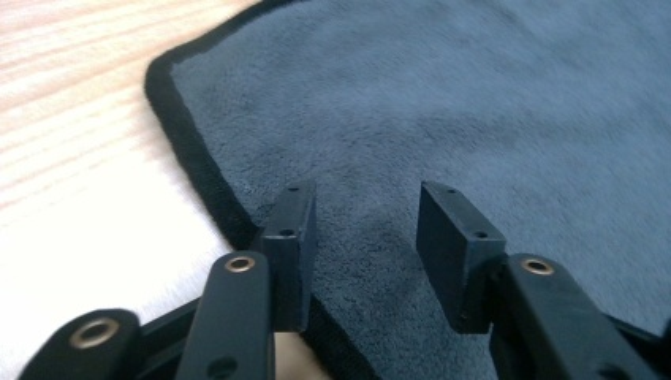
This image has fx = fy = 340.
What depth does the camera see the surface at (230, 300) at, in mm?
That's 58 mm.
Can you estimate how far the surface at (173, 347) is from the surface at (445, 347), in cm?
Looks like 6.4 cm.
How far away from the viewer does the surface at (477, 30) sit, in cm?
Close to 18.3 cm.
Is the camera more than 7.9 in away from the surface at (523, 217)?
no
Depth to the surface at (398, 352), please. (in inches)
About 3.4 in.
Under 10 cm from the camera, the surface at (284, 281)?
yes
